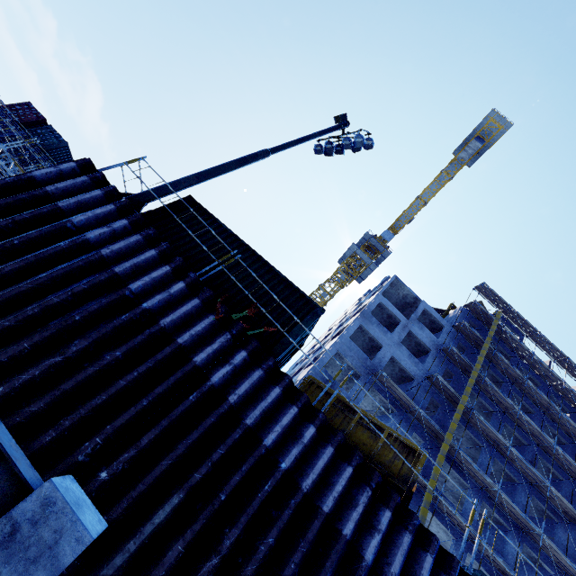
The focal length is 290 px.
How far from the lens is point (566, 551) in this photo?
2278cm

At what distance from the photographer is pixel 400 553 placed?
5082 mm

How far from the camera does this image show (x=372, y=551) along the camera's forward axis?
4961 millimetres

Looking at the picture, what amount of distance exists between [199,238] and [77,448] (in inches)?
239

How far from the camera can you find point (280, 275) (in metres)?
8.73

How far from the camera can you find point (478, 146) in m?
38.1

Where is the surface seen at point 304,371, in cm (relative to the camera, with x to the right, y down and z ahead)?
(146, 731, 2530)

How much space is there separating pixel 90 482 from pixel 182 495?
133cm

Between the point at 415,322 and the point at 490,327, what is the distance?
312 inches

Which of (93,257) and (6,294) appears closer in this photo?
(6,294)

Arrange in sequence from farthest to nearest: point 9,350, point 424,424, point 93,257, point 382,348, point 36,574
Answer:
point 382,348 → point 424,424 → point 93,257 → point 9,350 → point 36,574

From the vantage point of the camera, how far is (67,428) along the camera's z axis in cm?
444

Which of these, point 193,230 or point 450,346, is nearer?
point 193,230

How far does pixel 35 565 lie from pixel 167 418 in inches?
111

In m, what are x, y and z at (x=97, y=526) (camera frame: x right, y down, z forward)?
(-1.66, 2.08, 2.51)

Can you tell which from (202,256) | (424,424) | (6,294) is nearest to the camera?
(6,294)

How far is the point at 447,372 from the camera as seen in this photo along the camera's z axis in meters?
29.4

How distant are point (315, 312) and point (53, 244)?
20.4ft

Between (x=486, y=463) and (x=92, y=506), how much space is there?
31.5 m

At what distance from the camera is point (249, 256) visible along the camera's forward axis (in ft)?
29.3

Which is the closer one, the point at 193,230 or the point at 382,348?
the point at 193,230

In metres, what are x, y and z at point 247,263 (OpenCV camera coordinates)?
(-1.24, -0.75, 8.71)

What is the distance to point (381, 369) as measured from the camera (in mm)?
25594
